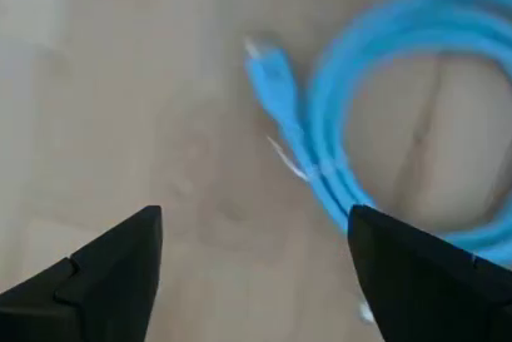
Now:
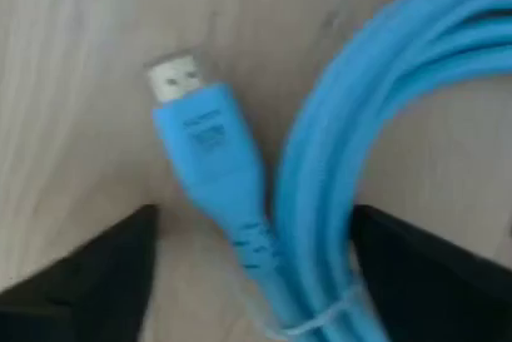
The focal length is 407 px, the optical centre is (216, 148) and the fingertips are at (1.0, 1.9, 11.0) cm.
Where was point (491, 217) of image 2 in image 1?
[401, 131]
